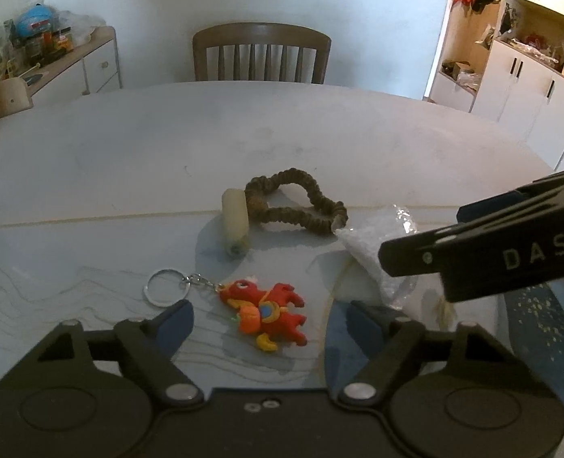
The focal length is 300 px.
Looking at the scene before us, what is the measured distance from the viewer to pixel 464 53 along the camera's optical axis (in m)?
2.226

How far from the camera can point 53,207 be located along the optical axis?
215 millimetres

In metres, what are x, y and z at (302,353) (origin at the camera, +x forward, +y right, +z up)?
(0.156, 0.011, -0.068)

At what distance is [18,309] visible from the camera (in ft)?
0.471

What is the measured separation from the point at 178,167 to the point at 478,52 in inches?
119.69

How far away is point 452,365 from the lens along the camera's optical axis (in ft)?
0.210

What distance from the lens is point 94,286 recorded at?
16.9cm

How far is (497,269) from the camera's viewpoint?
0.285ft

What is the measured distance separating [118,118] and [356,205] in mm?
312

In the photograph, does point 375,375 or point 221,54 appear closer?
point 375,375

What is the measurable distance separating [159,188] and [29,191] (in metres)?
0.153

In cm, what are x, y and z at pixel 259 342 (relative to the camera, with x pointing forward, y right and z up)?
(15.1, -1.2, -6.0)

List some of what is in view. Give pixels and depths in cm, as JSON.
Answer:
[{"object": "sideboard", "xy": [72, 68], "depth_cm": 53.8}, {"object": "brown scrunchie", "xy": [299, 207], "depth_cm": 23.6}, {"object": "beige cylinder", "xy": [235, 222], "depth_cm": 19.1}, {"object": "wooden chair", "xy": [261, 34], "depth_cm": 82.6}]

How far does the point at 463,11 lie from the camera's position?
193.6 cm

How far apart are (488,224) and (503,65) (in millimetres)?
2587

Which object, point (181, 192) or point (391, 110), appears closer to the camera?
point (181, 192)

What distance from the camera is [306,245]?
0.212 m

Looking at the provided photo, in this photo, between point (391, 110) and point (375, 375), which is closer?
point (375, 375)
